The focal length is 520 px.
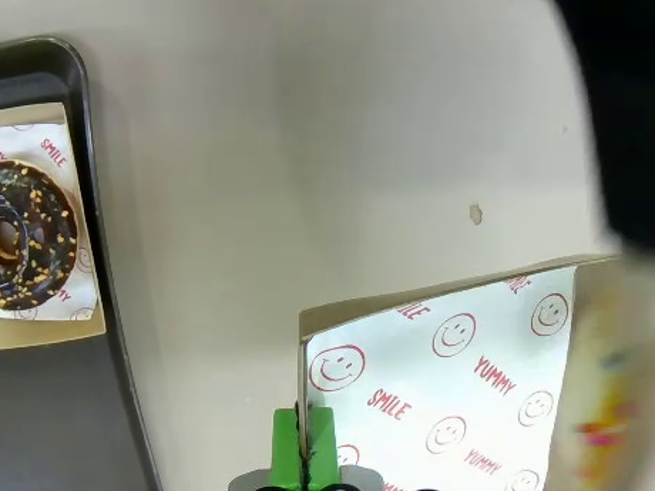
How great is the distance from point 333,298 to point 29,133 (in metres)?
0.23

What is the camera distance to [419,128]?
335 mm

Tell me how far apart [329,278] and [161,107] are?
160mm

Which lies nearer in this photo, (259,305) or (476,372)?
(476,372)

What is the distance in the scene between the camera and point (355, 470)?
0.11 m

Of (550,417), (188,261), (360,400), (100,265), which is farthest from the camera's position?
(188,261)

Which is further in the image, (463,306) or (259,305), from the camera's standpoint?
(259,305)

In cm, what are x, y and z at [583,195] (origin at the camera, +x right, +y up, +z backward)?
(20.4, 4.2, -37.8)

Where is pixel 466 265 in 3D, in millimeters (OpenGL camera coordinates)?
(103, -14, -374)

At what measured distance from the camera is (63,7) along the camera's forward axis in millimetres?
265

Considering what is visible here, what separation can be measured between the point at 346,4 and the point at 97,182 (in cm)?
19.0

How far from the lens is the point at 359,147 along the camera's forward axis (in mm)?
331

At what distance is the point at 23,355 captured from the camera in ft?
1.06

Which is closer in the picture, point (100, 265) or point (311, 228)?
point (100, 265)

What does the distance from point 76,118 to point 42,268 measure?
0.300 feet

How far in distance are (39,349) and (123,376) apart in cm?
6.6

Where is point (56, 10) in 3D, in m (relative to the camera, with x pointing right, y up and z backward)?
(-0.166, 0.147, -0.264)

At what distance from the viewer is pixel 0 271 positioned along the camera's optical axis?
0.27m

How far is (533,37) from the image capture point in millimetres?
330

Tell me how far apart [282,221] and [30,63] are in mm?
192

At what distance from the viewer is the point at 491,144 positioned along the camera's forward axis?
1.145ft

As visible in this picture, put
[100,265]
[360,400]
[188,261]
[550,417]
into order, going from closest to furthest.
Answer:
[360,400] → [550,417] → [100,265] → [188,261]

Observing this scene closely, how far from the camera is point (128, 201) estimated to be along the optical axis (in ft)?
1.02
